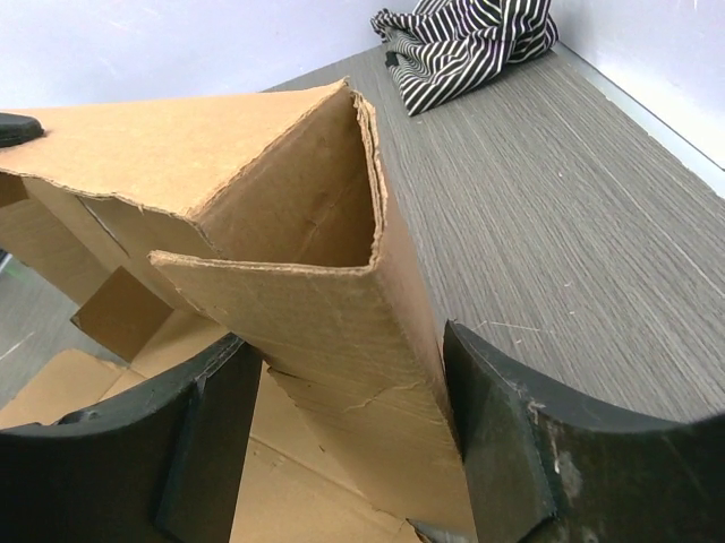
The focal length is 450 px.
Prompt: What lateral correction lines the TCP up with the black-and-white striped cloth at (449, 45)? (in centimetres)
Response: Right by 10.3 centimetres.

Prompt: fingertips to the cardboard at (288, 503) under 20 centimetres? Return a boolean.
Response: True

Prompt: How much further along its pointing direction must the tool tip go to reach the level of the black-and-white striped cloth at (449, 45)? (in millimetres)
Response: About 421 millimetres.

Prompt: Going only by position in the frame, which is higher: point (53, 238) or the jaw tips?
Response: Point (53, 238).

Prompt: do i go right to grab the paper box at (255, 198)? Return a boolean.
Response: False

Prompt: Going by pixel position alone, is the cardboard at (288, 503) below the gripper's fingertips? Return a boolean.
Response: True.

